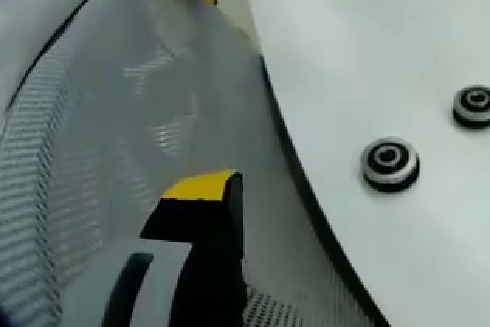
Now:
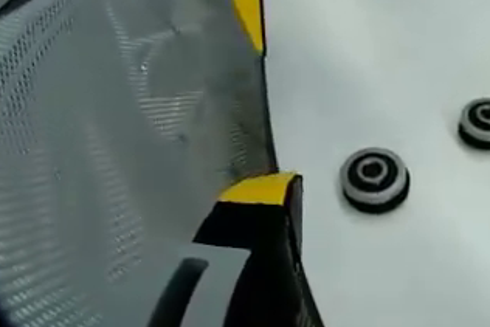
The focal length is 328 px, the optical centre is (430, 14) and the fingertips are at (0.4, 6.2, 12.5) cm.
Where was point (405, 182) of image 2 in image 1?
[416, 163]
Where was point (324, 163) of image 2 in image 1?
[344, 154]
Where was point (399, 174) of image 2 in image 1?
[410, 157]
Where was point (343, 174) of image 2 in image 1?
[363, 161]
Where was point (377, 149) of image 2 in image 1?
[390, 138]
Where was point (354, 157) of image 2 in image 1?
[371, 146]
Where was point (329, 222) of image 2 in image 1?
[354, 202]
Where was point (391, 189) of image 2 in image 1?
[405, 171]
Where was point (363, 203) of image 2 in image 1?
[382, 184]
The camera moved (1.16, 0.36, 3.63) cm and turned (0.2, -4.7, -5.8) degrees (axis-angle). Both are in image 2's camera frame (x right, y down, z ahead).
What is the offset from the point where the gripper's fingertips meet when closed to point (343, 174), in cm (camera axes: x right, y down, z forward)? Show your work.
Match in image 1: (363, 161)
Lens distortion: large, but it mostly cancels out here
Without the rotation = (363, 161) rotated by (-0.2, 4.7, 5.8) degrees = (376, 154)
Disparity in x = 376 − 343 = 33 px
Pixels from centre = 376 − 430 = -54 px
Depth = (focal length × move right − pixels from centre × move ahead) ÷ disparity = (328 × 1.16 − (-54) × 3.63) ÷ 33 = (380.48 − (-196.02)) ÷ 33 = 576.5 ÷ 33 = 17.5 cm
Right of the camera ≈ -5.2 cm
Down from the camera ≈ 9.6 cm
From the fingertips = (right, down, depth) − fingertips = (-5.2, 9.6, 17.5) − (0.4, 6.2, 12.5) = (-5.6, 3.4, 5.0) cm
Would the fingertips close on that exact spot? no
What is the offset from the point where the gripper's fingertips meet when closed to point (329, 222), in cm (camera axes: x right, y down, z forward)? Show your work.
Match in image 1: (354, 202)
Lens distortion: too large to triangulate
Estimated depth ≈ 16.6 cm
Right of the camera ≈ -6.2 cm
Down from the camera ≈ 12.8 cm
From the fingertips = (right, down, depth) − fingertips = (-6.2, 12.8, 16.6) − (0.4, 6.2, 12.5) = (-6.6, 6.6, 4.1) cm
Would the fingertips close on that exact spot? no
